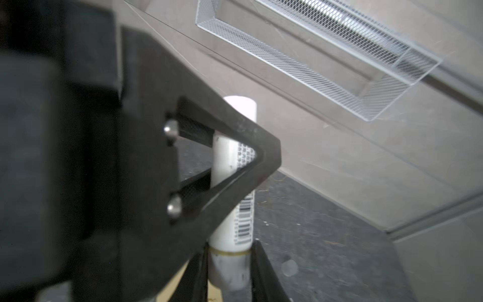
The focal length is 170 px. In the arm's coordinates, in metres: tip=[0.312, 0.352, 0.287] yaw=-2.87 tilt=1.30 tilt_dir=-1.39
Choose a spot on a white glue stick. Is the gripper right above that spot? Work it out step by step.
White glue stick: at (230, 240)
Spot straight below the gripper: (229, 247)
Offset right in the image ≈ -0.004 m
Offset up in the image ≈ -0.002 m
Image right, in the arm's axes = (cos(yaw), sin(yaw)) = (cos(-2.87), sin(-2.87)) = (-0.963, -0.268)
Image up, in the arm's axes = (-sin(yaw), cos(yaw)) = (0.268, -0.963)
Move = offset right × image right + offset up × image up = -0.004 × (-0.963, -0.268) + (-0.002) × (0.268, -0.963) = (0.003, 0.003) m
New position = tip + move = (0.312, 0.352) + (0.003, 0.003) = (0.315, 0.355) m
Length of the move = √(0.003² + 0.003²) = 0.004 m
Lined up (within 0.02 m)? 0.004 < 0.02, so yes
